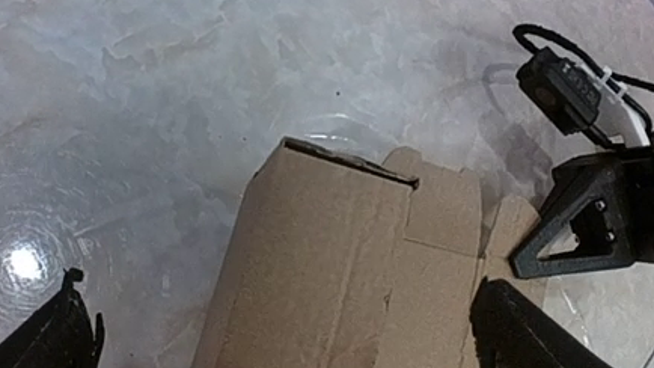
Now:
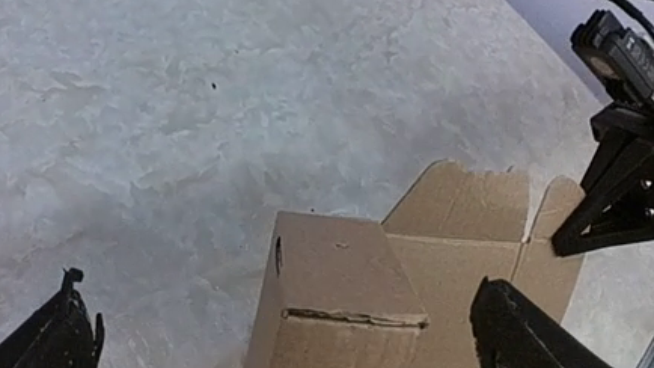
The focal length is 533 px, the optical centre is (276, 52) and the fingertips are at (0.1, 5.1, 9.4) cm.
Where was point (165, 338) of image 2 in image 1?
[139, 264]
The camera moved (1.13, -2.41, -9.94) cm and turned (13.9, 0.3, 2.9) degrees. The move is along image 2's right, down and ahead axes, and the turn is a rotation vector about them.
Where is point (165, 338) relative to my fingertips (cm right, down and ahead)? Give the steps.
Match in image 1: (139, 264)
Lens distortion: too large to triangulate
Estimated depth ≈ 31.0 cm
Right of the camera ≈ -7.3 cm
Down from the camera ≈ 18.8 cm
From the fingertips = (right, down, depth) - fingertips = (-7.3, 18.8, 31.0) - (0.1, 5.1, 9.4) = (-7.4, 13.7, 21.6) cm
Between the fingers? no
